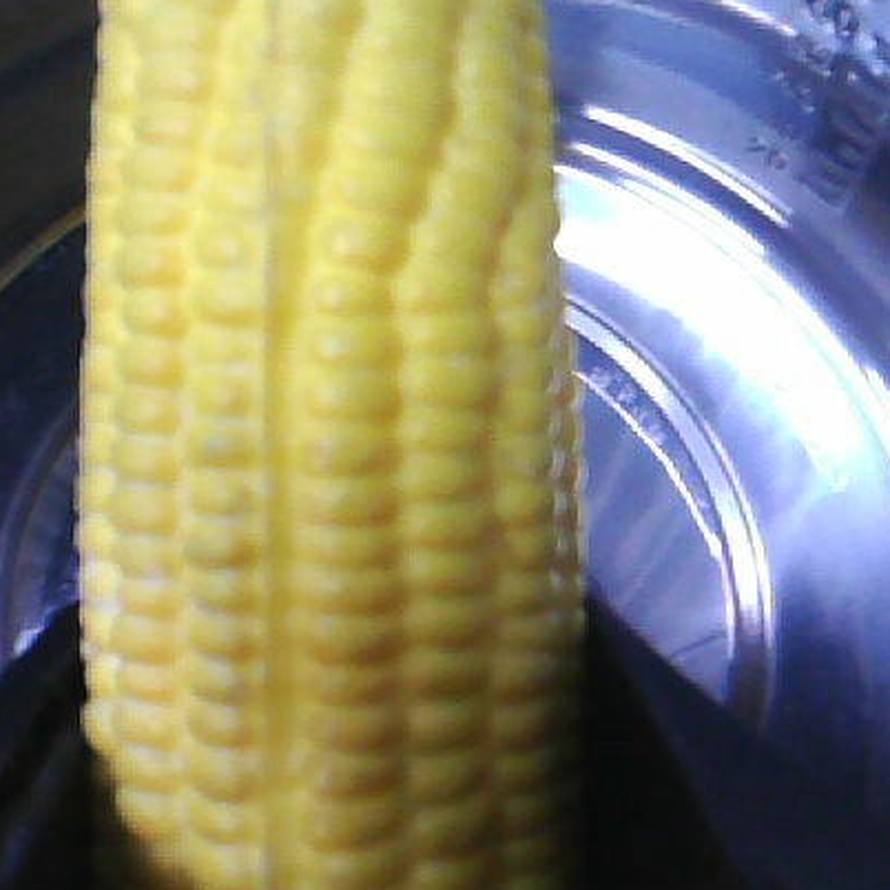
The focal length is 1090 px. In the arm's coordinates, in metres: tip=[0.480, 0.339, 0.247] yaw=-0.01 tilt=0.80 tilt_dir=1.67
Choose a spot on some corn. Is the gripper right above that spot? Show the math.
Corn: pixel (326, 426)
Where the gripper would land: (335, 678)
Gap right in the picture ≈ 0.004 m
Gap up in the picture ≈ 0.011 m
Picture right, in the arm's axes = (cos(yaw), sin(yaw)) = (cos(-0.01), sin(-0.01)) = (1.000, -0.010)
Picture up, in the arm's axes = (-sin(yaw), cos(yaw)) = (0.010, 1.000)
Move = gap right * picture right + gap up * picture up = 0.004 * (1.000, -0.010) + 0.011 * (0.010, 1.000) = (0.004, 0.011) m
Target = tip + move = (0.480, 0.339) + (0.004, 0.011) = (0.484, 0.350) m
Length of the move = sqrt(0.004^2 + 0.011^2) = 0.012 m
Lined up (within 0.02 m)? 0.012 < 0.02, so yes
